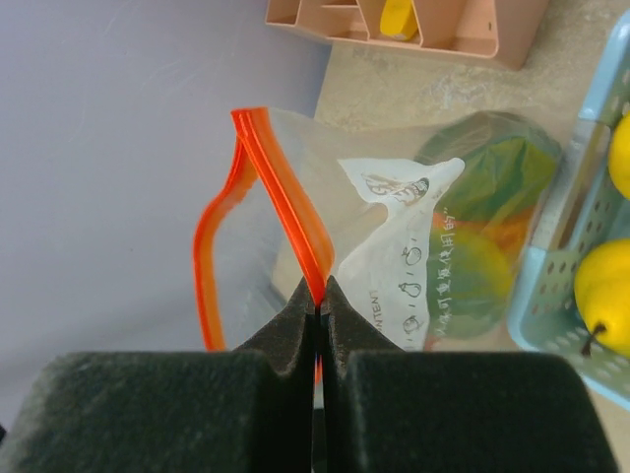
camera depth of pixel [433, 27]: 14.1 in
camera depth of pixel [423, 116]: 16.2 in
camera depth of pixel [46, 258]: 19.6 in
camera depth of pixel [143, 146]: 19.8 in
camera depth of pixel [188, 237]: 23.6 in
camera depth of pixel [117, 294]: 22.7 in
